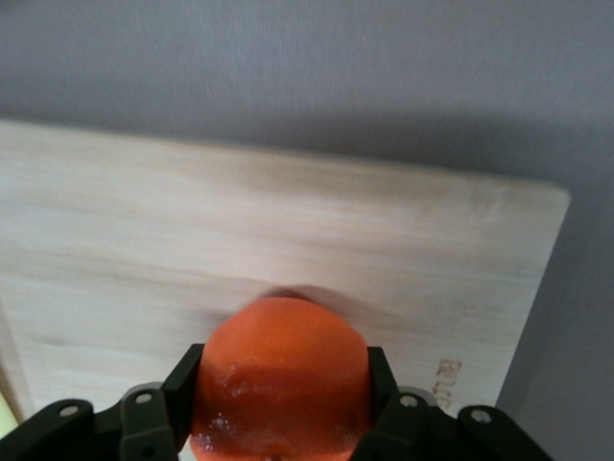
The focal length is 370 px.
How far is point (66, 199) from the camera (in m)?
0.162
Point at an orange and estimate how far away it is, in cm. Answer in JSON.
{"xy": [282, 393], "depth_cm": 12.0}
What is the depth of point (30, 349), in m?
0.192
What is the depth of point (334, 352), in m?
0.130
